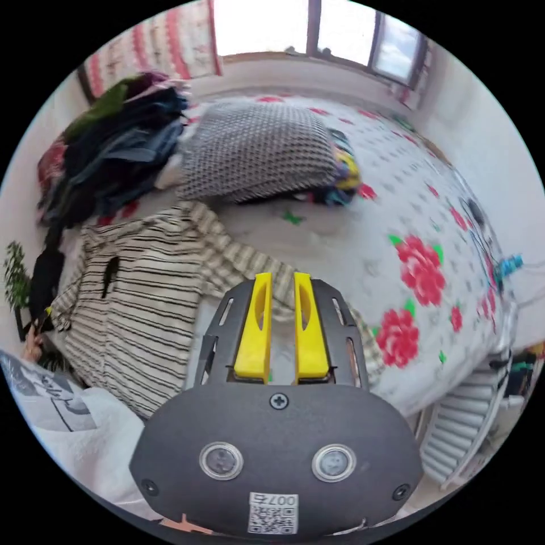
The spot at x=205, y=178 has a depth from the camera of 0.231 m.
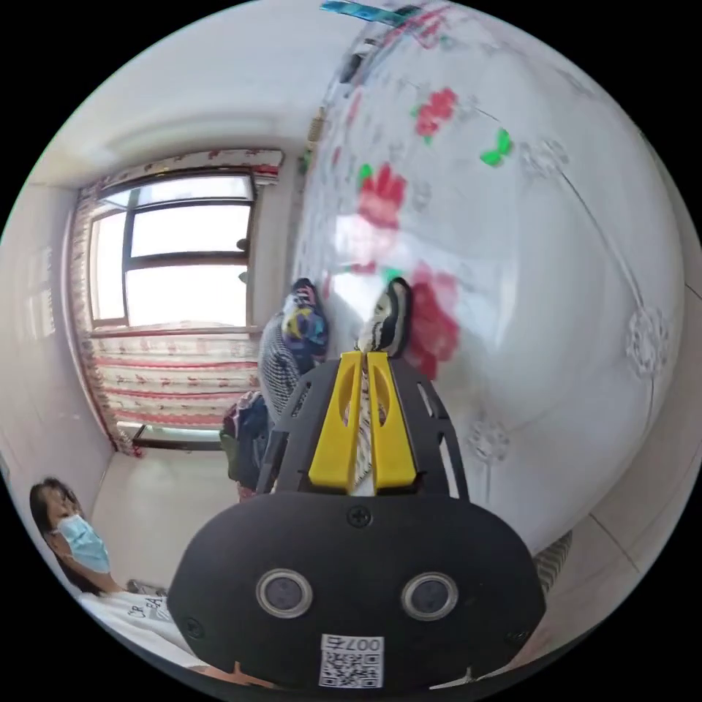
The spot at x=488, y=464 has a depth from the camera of 0.118 m.
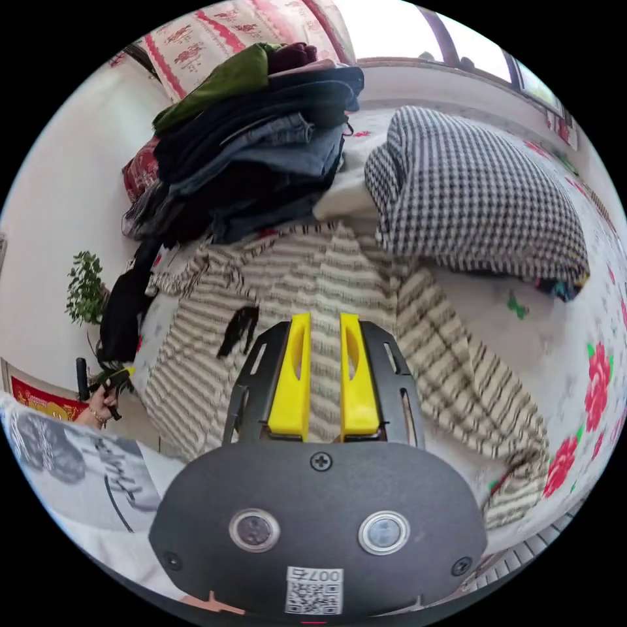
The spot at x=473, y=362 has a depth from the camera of 0.181 m.
